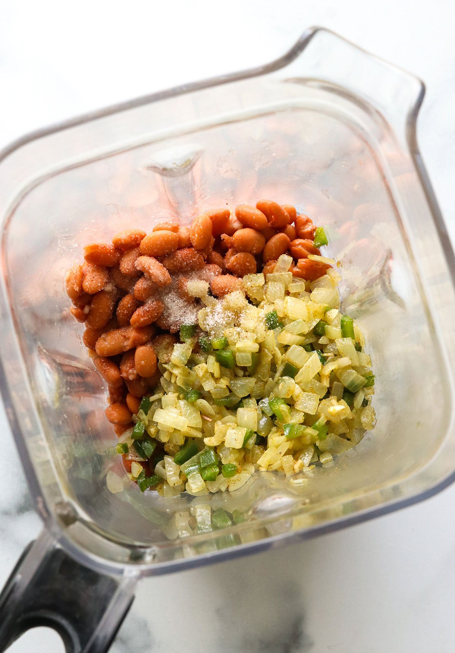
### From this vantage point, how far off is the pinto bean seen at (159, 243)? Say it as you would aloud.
twenty-five centimetres

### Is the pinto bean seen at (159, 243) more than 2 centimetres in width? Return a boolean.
false

